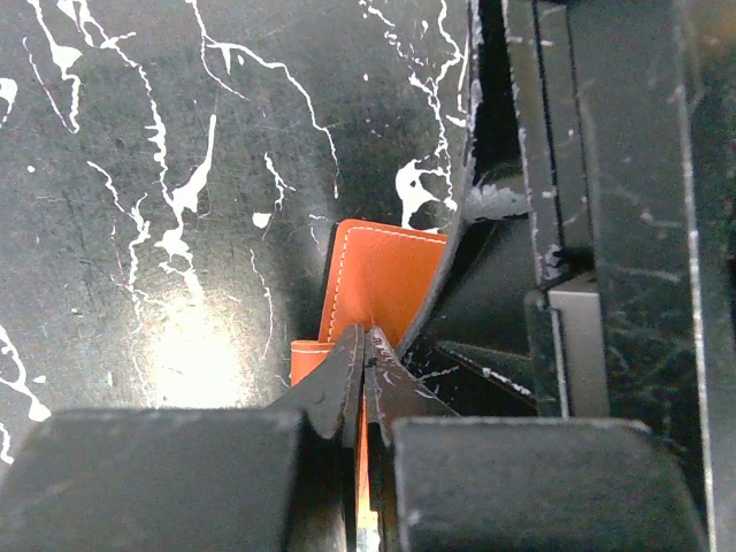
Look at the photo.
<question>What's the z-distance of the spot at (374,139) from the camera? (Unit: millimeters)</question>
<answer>about 163 mm</answer>
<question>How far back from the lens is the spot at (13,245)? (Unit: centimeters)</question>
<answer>about 14.7 cm</answer>
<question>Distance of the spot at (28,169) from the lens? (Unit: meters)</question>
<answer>about 0.147 m</answer>
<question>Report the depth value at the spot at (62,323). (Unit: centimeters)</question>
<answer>about 15.1 cm</answer>
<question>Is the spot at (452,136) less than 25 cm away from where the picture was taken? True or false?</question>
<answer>true</answer>
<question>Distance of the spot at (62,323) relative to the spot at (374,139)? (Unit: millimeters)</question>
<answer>about 125 mm</answer>
